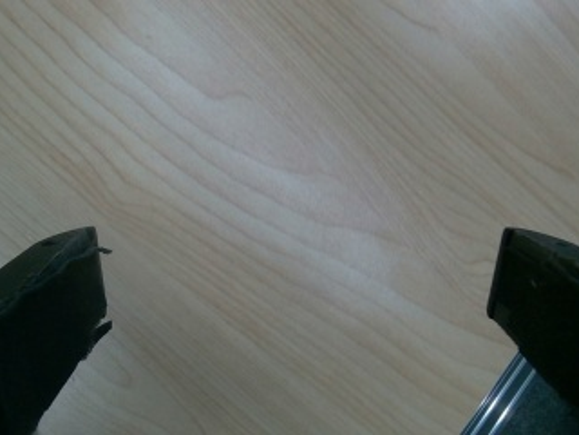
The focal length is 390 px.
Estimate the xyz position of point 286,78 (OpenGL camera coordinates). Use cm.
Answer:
(-0.1, 6.6, -18.8)

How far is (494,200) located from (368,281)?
0.084 metres

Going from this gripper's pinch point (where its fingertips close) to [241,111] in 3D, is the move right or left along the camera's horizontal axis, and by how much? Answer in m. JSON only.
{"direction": "left", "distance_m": 0.024}

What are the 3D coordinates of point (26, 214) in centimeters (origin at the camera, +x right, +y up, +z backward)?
(-11.2, 0.1, -15.8)

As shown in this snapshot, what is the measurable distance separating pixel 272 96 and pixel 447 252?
120mm

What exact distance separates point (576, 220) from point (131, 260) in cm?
24.0

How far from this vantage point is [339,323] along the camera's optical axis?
0.193 m

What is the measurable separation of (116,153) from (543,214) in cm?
22.5

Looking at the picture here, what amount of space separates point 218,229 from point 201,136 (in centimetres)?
4.3

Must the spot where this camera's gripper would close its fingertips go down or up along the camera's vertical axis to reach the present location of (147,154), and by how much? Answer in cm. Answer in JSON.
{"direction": "up", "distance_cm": 3.6}

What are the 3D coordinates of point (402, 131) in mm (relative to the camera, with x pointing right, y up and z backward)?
(57, 44, -203)

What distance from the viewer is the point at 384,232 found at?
0.200 meters

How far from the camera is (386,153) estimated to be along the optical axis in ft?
0.659

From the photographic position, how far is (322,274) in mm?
192

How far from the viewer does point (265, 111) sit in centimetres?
18.5

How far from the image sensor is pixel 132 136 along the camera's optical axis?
17.0cm

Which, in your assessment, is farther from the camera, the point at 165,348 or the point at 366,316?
the point at 366,316

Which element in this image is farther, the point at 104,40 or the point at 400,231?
the point at 400,231

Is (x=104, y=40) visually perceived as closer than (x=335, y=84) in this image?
Yes

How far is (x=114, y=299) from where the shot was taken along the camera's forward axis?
6.57 inches

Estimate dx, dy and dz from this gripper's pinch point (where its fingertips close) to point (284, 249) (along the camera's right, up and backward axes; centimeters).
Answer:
(-0.4, -0.6, -7.4)

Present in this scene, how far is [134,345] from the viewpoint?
16.9 centimetres

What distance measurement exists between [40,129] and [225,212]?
0.087 meters

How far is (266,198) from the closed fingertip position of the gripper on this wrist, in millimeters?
75

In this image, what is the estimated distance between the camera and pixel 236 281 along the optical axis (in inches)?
7.12

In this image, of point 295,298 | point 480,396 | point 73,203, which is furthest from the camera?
point 480,396

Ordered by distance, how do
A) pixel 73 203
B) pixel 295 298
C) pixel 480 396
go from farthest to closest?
pixel 480 396
pixel 295 298
pixel 73 203
